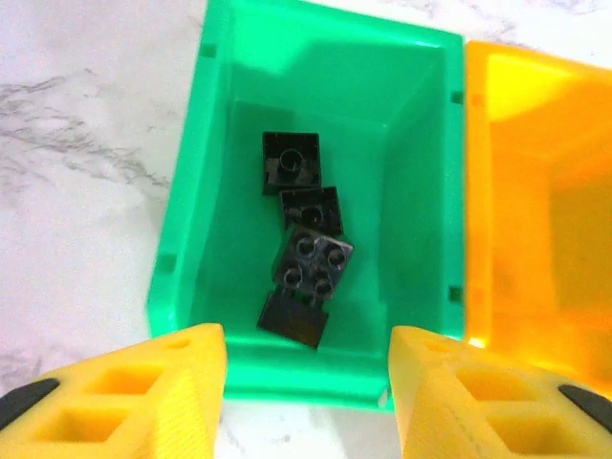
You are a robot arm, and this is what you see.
camera range to the spot at pixel column 214, row 375: 9 cm
est. distance the spot at pixel column 164, row 265 to the green bin seen at column 195, row 192: 3 cm
camera proximity the spot at pixel column 73, row 254 vs the green bin seen at column 195, row 192: The green bin seen at column 195, row 192
the spot at pixel column 295, row 25 depth value: 17 cm
camera range to the spot at pixel column 531, row 128: 23 cm
3D dist the spot at pixel column 332, row 357 to the spot at pixel column 295, row 25: 16 cm
